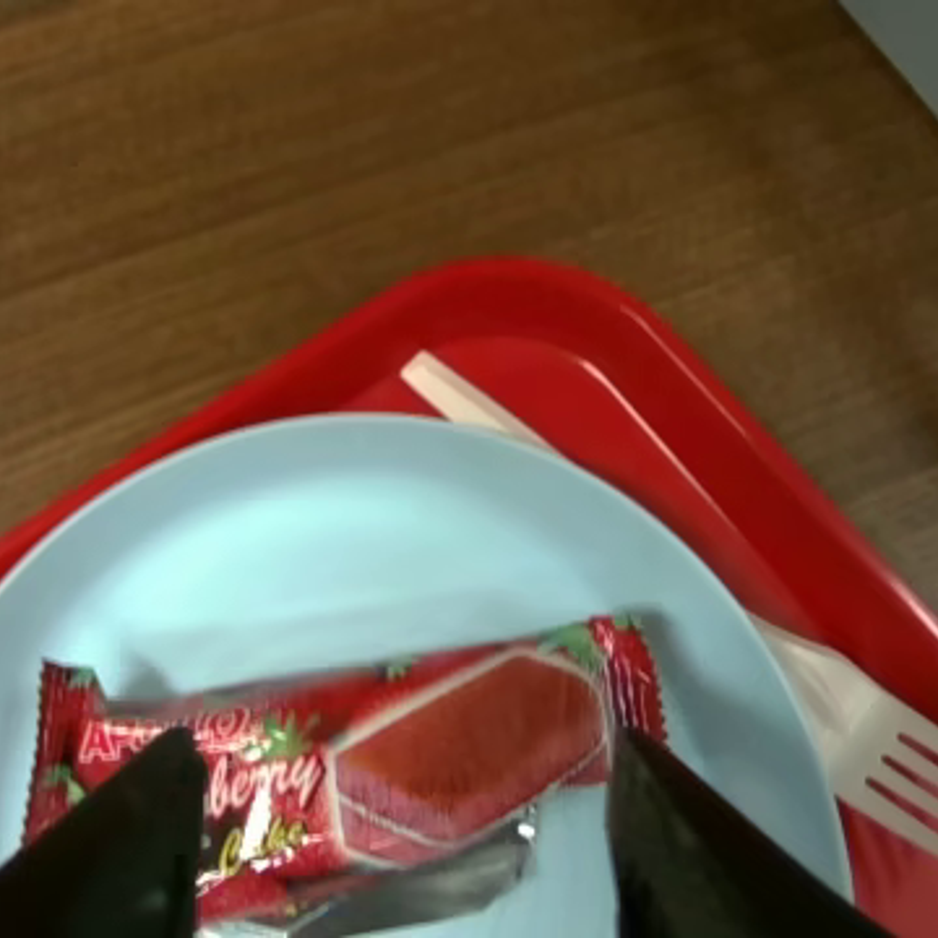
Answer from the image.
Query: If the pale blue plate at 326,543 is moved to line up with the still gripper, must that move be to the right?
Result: Yes
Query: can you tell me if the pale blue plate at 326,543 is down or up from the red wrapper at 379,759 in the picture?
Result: up
